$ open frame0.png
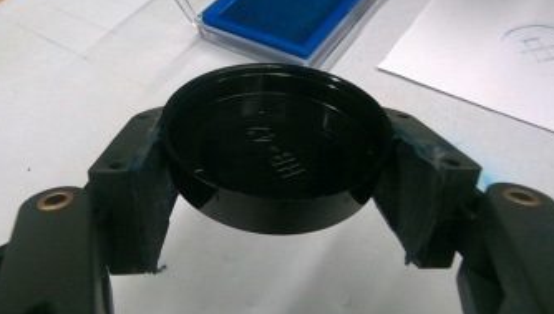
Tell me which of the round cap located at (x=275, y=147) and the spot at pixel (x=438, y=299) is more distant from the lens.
the spot at pixel (x=438, y=299)
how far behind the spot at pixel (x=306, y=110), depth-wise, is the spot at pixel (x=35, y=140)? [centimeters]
11.4 centimetres
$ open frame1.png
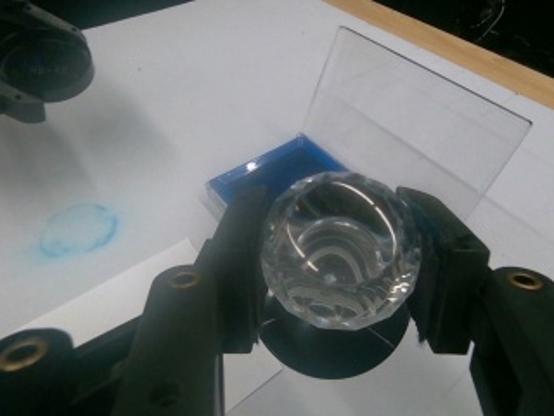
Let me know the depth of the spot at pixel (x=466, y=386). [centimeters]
18.2 centimetres
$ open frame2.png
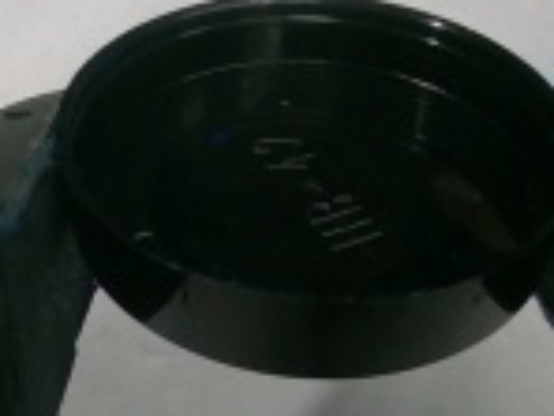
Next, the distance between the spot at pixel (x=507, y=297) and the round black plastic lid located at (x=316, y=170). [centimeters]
3.2 centimetres
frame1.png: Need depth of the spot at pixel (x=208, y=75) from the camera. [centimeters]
38.3 centimetres
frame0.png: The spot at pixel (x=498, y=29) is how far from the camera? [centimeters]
21.5 centimetres
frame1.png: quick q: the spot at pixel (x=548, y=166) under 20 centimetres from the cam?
no
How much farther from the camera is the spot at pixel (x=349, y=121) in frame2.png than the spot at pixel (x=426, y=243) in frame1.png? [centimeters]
2.8 centimetres
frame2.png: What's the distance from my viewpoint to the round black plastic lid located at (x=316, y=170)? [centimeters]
10.5 centimetres
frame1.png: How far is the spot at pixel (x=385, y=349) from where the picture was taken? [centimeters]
9.2 centimetres
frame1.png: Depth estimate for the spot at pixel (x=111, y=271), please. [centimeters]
23.5 centimetres
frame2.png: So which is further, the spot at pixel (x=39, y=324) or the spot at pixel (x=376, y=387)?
the spot at pixel (x=376, y=387)
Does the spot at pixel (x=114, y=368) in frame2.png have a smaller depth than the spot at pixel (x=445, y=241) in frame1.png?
no
